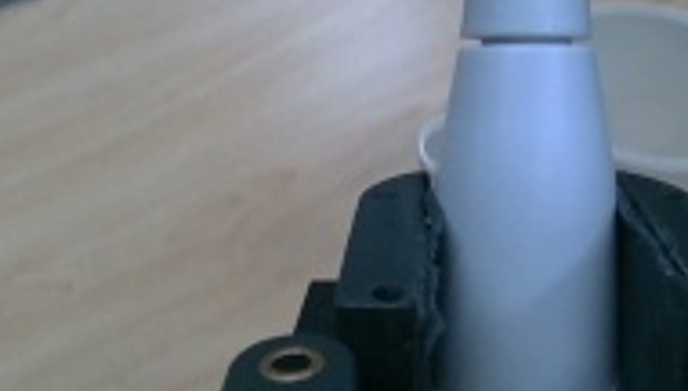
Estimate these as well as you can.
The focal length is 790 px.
<question>depth check: the point at (143, 211) vs the point at (302, 56), which is farther</question>
<answer>the point at (302, 56)</answer>
<question>If I'm looking through this camera, how far away is the point at (229, 295)? Use m.</question>
<answer>0.308m</answer>
<question>please estimate depth for the point at (114, 229)
Use m.</question>
<answer>0.331m</answer>
<question>Of the point at (146, 305) and the point at (660, 334), which sits deeper in the scene?</question>
<answer>the point at (146, 305)</answer>
<question>Checking: how far is the point at (229, 295) from the point at (114, 229)? Use m.</question>
<answer>0.059m</answer>
<question>distance from the point at (472, 146) to the point at (302, 56)? Use m.</question>
<answer>0.313m</answer>
<question>Find the depth of the point at (472, 146). Use m.</question>
<answer>0.091m</answer>
<question>What is the Euclidean distance between the point at (143, 211) and the point at (146, 305)? Use m.</question>
<answer>0.047m</answer>
